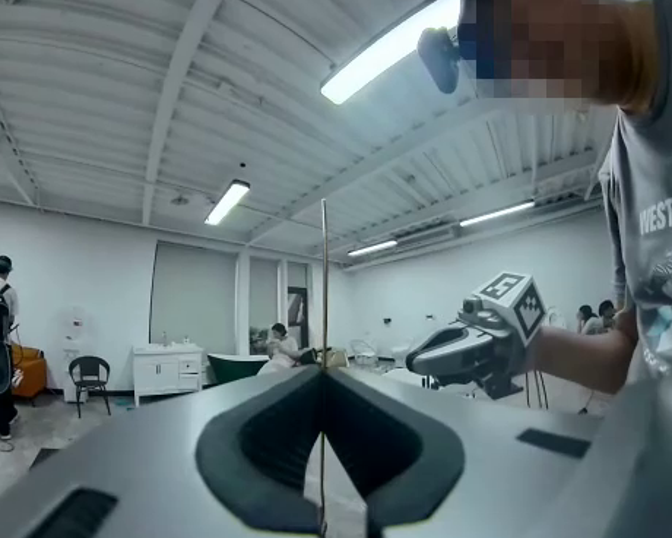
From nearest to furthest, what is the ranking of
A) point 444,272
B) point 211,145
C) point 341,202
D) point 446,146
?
1. point 211,145
2. point 446,146
3. point 341,202
4. point 444,272

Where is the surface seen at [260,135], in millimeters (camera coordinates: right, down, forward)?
(-679, -1233, 1763)

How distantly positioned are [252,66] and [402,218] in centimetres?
318.3

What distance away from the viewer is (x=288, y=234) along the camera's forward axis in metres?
4.273

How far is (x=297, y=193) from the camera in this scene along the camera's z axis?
2.847 m

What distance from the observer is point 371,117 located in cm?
169.4

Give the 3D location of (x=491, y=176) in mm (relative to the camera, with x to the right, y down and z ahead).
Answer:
(2172, -1265, 2596)

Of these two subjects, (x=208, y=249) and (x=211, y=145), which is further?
(x=208, y=249)

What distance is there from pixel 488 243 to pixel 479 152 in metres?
2.436

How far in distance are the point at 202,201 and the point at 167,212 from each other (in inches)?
30.68

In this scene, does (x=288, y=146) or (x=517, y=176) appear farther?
(x=517, y=176)

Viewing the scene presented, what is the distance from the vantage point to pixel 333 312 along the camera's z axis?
543.4cm

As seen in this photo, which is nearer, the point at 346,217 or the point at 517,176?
the point at 517,176

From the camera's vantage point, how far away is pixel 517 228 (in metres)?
3.601

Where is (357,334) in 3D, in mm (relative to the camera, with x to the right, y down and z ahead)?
(570, 1726, 5730)

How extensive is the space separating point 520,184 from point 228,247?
4.974 metres

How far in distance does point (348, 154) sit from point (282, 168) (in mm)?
753

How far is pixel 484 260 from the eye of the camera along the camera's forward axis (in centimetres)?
402.5

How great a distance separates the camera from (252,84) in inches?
48.86

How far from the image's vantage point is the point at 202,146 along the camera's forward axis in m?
1.758

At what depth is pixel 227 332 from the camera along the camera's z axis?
3.762 metres

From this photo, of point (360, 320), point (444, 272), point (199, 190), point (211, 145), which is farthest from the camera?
point (360, 320)

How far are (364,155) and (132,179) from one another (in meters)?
2.755
